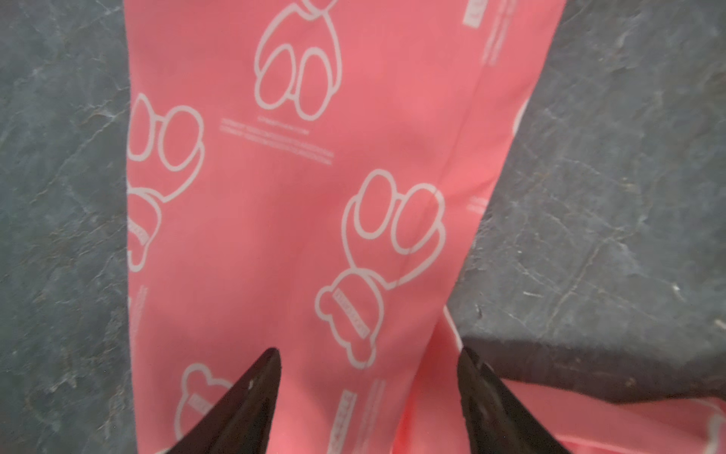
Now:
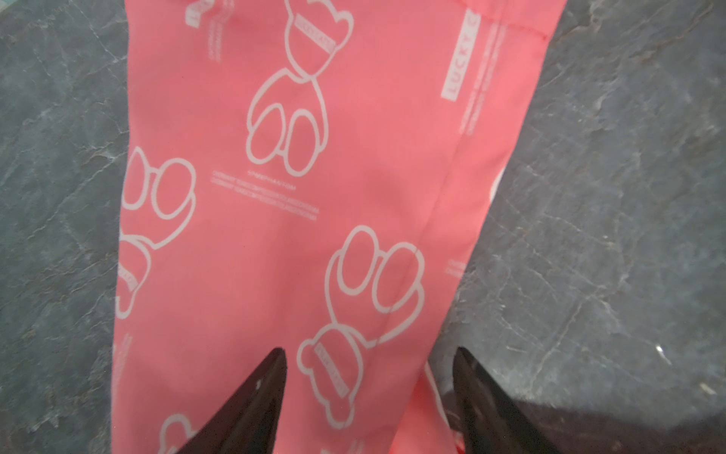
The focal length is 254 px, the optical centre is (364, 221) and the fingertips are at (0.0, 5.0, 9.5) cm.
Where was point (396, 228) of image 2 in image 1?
[414, 169]
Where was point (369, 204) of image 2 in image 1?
[385, 146]
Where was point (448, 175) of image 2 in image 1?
[469, 110]
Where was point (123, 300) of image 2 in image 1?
[135, 254]
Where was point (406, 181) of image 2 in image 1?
[424, 123]
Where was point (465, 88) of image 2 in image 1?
[489, 13]
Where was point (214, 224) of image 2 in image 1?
[225, 174]
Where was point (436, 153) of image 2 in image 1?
[457, 87]
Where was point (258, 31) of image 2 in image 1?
out of view
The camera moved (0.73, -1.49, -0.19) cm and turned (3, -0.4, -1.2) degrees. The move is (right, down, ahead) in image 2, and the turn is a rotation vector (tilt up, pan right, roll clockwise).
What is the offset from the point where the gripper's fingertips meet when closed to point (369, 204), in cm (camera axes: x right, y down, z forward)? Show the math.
Same point in image 1: (385, 146)
Lens distortion: small, but non-square pixels can throw off triangulation
Depth by eye ≈ 10.4 cm
Right of the camera = (x - centre x) × depth / focal length = (369 - 364) × 10.4 / 254 = 0.2 cm
Down from the camera = (y - centre y) × depth / focal length = (204 - 221) × 10.4 / 254 = -0.7 cm
Offset = (right, down, depth) - fingertips = (0.2, -0.7, 10.4) - (0.0, 5.0, 9.5) = (0.2, -5.7, 0.9) cm
Between the fingers? no
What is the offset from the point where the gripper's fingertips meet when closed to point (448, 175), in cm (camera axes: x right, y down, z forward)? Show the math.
Same point in image 1: (469, 110)
Lens distortion: small, but non-square pixels can throw off triangulation
Depth by eye ≈ 10.3 cm
Right of the camera ≈ 3.4 cm
Down from the camera ≈ -1.7 cm
Offset = (right, down, depth) - fingertips = (3.4, -1.7, 10.3) - (0.0, 5.0, 9.5) = (3.4, -6.7, 0.8) cm
Between the fingers? no
